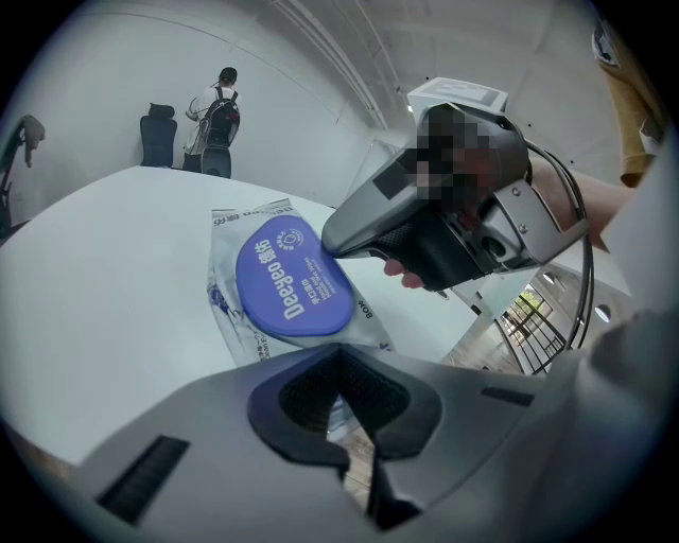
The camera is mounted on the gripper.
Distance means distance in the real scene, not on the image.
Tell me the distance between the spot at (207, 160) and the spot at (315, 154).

It comes to 7.8 feet.

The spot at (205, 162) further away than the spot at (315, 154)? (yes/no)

no

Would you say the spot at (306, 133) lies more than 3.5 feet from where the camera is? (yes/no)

yes

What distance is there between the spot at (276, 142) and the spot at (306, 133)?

About 2.1 feet.

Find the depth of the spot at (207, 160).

3.5 feet or so.

